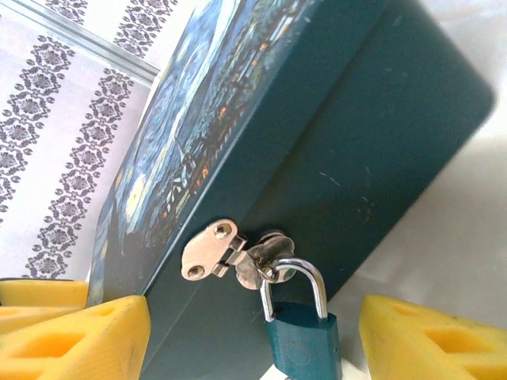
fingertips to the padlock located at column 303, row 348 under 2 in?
yep
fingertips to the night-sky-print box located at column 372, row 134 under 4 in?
yep
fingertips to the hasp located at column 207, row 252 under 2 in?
yep
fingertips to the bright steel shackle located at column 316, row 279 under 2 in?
yep
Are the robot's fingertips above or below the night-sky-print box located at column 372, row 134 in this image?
below
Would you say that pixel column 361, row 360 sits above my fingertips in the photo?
nope
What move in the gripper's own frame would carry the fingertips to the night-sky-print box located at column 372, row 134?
right by 1.3 in, up by 1.9 in and forward by 0.7 in
